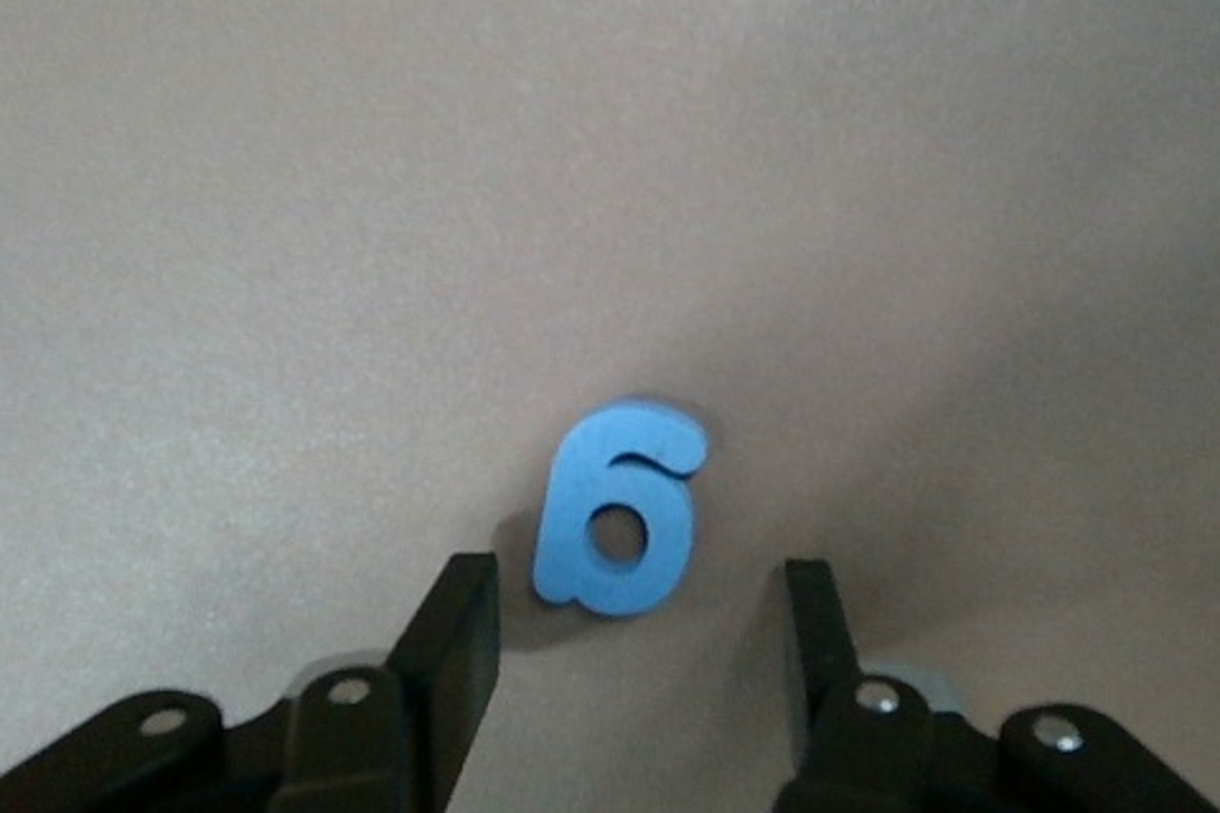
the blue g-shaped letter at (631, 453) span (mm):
34
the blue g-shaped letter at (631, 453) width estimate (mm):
23
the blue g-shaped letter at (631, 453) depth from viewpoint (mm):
154
